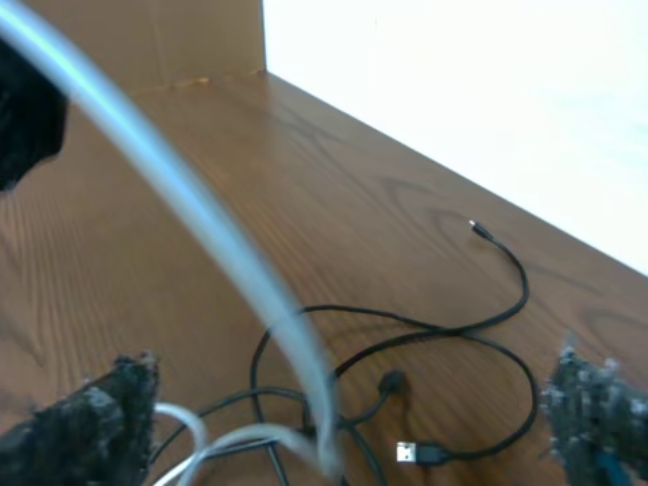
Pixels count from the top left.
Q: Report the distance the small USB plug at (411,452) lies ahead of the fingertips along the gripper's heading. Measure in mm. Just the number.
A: 148
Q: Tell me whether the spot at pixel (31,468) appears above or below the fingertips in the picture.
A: below
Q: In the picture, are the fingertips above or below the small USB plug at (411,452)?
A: above
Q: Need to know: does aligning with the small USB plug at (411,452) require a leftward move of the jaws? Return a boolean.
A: false
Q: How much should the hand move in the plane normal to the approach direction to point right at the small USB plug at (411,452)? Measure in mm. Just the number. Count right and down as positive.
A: (49, 195)
